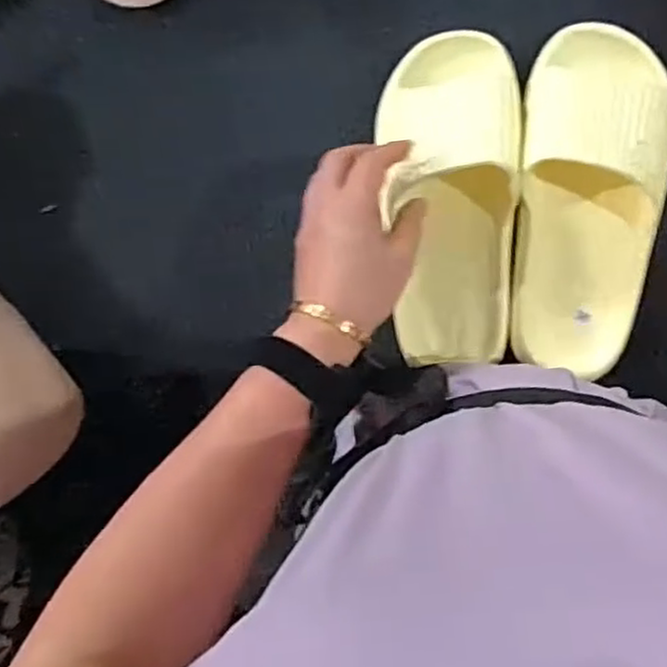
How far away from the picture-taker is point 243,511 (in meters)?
0.38

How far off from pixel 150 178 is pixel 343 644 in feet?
1.56

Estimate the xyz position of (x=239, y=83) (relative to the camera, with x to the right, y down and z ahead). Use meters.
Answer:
(-0.076, -0.206, 0.598)

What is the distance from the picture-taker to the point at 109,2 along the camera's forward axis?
1.896 feet

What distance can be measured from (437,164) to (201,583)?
11.92 inches

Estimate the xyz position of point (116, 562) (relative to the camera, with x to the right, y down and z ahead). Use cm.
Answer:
(-10.1, 10.6, 35.6)

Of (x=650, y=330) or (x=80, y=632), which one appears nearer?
(x=80, y=632)

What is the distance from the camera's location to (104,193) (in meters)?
0.61

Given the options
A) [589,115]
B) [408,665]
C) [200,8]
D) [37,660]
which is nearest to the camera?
[408,665]

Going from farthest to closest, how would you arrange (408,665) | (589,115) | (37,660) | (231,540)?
(589,115) > (231,540) > (37,660) > (408,665)

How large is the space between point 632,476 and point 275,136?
1.388 feet

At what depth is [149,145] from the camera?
23.57 inches

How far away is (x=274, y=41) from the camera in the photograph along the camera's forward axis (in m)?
0.59

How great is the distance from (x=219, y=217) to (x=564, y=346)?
30.1 centimetres

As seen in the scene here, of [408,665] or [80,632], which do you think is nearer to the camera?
[408,665]

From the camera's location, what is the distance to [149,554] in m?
0.36

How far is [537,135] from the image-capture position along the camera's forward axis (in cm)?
49.1

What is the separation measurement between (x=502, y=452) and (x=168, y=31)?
44.0 centimetres

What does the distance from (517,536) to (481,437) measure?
9.4cm

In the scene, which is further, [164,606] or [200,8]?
[200,8]

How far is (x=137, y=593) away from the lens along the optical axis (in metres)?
0.34

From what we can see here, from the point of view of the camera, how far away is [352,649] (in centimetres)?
20.7

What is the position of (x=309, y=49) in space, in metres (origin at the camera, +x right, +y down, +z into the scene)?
(-0.019, -0.234, 0.594)
